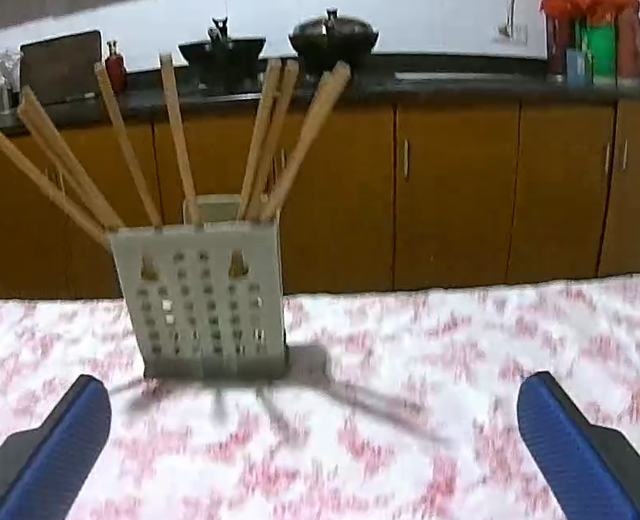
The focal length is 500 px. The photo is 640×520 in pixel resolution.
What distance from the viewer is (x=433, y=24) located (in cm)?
186.5

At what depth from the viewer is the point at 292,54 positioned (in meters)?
1.90

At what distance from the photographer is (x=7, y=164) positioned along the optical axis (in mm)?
1493

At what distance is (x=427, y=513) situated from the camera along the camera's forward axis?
0.28 m

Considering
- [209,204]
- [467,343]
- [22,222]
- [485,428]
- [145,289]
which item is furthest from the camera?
[22,222]

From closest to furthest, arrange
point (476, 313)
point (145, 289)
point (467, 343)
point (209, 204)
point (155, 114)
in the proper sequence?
point (145, 289), point (209, 204), point (467, 343), point (476, 313), point (155, 114)

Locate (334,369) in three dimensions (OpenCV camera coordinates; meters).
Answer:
(0.013, 0.097, 0.430)

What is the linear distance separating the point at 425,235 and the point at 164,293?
134.1cm

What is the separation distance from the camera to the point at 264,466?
0.33 m

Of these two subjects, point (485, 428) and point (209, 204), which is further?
point (209, 204)

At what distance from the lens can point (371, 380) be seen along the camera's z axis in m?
0.42

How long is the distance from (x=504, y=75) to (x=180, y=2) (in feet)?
4.60

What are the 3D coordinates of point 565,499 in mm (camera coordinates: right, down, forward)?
(52, 51, 87)

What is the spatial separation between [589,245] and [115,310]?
1676 mm

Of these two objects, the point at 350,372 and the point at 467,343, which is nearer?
the point at 350,372

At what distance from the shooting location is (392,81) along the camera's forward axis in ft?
5.07

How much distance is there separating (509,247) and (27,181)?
1.72m

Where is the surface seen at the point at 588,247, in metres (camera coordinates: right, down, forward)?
(1.000, -0.041, 1.658)

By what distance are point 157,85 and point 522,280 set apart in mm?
1662

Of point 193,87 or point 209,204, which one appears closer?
point 209,204

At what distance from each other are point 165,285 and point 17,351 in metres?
0.22

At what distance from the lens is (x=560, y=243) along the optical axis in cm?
165.1

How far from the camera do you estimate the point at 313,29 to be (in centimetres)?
156.0
